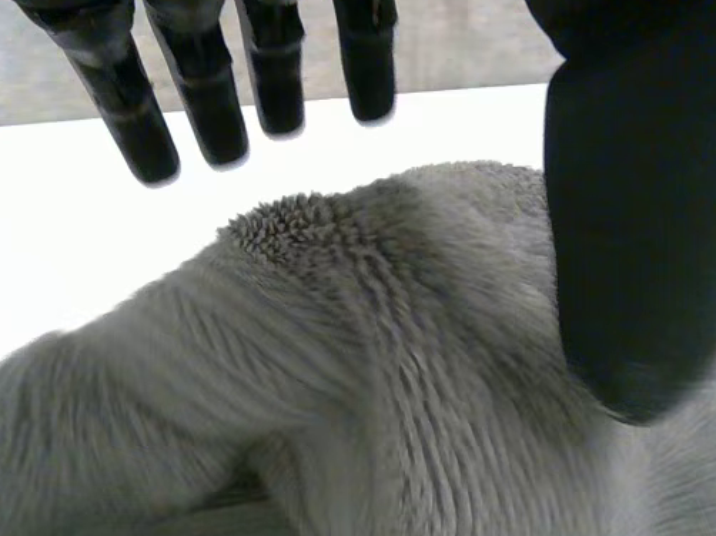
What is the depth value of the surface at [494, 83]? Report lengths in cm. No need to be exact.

66 cm.

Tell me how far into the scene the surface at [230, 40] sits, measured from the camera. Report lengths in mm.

583 mm.

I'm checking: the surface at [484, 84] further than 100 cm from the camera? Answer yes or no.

No.

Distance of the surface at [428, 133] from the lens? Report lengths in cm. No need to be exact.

52 cm.

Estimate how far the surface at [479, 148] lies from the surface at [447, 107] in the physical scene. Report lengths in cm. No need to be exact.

12 cm.

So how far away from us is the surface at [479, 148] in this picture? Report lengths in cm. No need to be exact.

49 cm.

